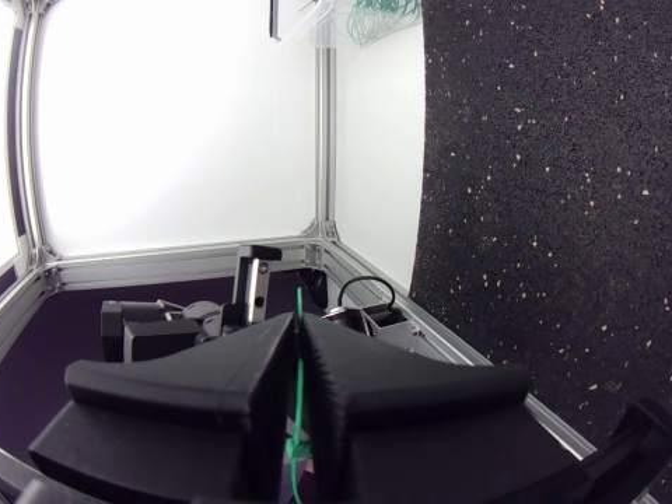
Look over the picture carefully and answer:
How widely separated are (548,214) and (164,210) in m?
0.736

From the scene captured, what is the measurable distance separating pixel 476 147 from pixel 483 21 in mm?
159

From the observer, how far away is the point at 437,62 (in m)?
0.364

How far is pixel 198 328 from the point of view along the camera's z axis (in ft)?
0.610

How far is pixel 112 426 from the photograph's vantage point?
3.3cm

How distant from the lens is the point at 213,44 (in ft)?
1.895

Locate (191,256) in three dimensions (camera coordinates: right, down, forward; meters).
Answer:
(-0.338, 0.014, 0.693)

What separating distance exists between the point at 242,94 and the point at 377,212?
16.17 inches

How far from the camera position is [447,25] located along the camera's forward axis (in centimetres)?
32.6

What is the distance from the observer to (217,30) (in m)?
0.568

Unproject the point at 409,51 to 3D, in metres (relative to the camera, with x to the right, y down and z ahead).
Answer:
(0.126, -0.317, 0.427)

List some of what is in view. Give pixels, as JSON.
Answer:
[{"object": "tie", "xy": [297, 377]}]

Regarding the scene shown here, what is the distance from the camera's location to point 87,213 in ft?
1.921

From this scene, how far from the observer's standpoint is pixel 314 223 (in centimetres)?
81.0

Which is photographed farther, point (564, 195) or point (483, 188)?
point (483, 188)

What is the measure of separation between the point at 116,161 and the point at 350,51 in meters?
0.586

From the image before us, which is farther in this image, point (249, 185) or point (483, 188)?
point (249, 185)

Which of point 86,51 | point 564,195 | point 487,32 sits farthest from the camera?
point 86,51
